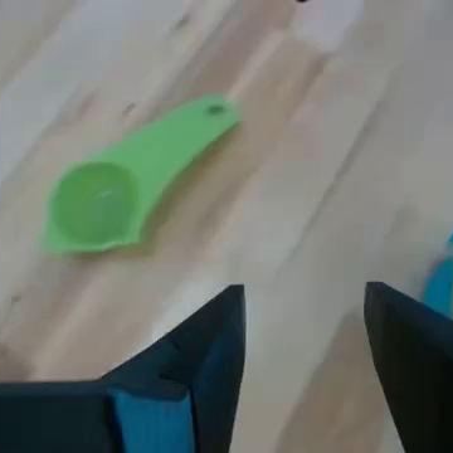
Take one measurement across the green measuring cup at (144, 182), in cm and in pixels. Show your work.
True size ~ 10.1 cm
Endpoints: (44, 239), (208, 146)
Apparent size = sqrt((208 - 44)**2 + (239 - 146)**2) = 189 px
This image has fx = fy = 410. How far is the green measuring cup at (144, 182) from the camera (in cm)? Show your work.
Depth = focal length * true size / apparent size = 410 * 10.1 / 189 = 21.9 cm
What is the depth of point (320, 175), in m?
0.248
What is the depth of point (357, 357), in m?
0.219
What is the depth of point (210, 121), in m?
0.246
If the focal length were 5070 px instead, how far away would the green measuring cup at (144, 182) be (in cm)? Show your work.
Depth = focal length * true size / apparent size = 5070 * 10.1 / 189 = 270.9 cm
